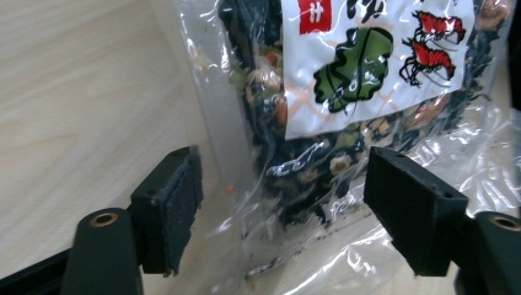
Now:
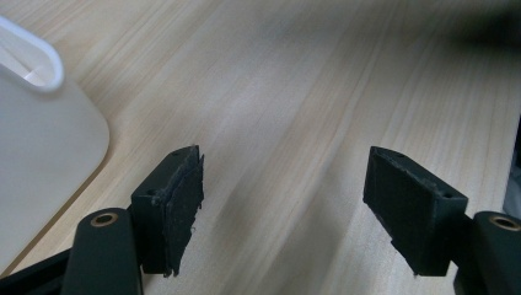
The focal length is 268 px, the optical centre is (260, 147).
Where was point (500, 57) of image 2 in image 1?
out of view
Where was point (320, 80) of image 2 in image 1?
out of view
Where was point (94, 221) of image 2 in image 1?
on the gripper
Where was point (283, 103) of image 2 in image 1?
out of view
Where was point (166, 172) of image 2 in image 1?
on the gripper
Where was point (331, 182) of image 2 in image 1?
out of view
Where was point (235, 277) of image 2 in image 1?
out of view
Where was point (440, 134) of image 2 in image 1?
out of view
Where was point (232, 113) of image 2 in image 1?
out of view
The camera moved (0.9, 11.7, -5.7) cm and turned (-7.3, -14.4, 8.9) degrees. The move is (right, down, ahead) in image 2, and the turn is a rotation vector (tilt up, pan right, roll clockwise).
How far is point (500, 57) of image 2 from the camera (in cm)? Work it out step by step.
In image 1: out of view, so can't triangulate
Estimated depth ≈ 16.3 cm
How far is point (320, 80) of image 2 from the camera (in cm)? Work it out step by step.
In image 1: out of view, so can't triangulate
Estimated depth ≈ 15.6 cm
